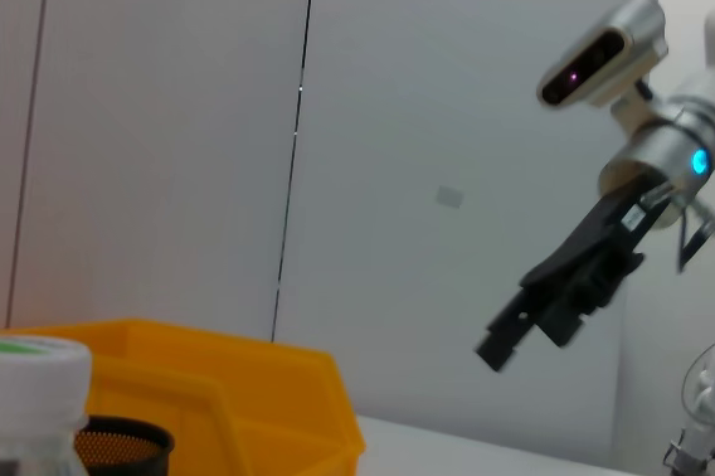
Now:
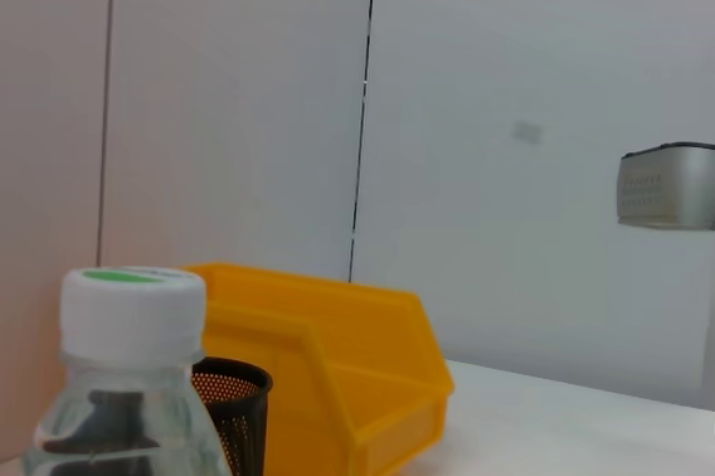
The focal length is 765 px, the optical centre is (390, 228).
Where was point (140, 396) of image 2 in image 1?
[17, 463]
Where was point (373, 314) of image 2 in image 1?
[287, 372]
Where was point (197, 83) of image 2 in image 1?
[120, 141]
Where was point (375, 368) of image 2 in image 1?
[288, 427]
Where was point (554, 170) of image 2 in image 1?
[473, 232]
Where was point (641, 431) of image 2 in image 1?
out of view
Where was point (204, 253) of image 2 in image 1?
[121, 309]
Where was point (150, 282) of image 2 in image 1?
[34, 354]
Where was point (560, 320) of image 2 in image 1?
[478, 378]
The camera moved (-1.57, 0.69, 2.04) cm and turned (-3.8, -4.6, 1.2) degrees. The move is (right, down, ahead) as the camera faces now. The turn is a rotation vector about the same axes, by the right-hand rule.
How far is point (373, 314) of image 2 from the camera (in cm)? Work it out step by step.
Same point in image 1: (287, 372)
Lens distortion: small
Without the rotation = (287, 372) rotated by (3.8, 4.6, -1.2) degrees = (352, 321)
Shift in x = 352 - 373 = -21 px
Pixels from centre = 352 - 390 = -38 px
Depth = (focal length * move right - pixels from centre * move ahead) / shift = (765 * (-1.57) - (-38) * 2.04) / (-21) = (-1201.05 - (-77.52)) / (-21) = -1123.53 / (-21) = 53.5 cm
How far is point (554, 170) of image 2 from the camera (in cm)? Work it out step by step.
Same point in image 1: (473, 232)
Lens distortion: small
Without the rotation = (473, 232) rotated by (3.8, 4.6, -1.2) degrees = (536, 179)
Shift in x = 536 - 554 = -18 px
Pixels from centre = 536 - 390 = 146 px
Depth = (focal length * move right - pixels from centre * move ahead) / shift = (765 * (-1.57) - 146 * 2.04) / (-18) = (-1201.05 - 297.84) / (-18) = -1498.89 / (-18) = 83.3 cm
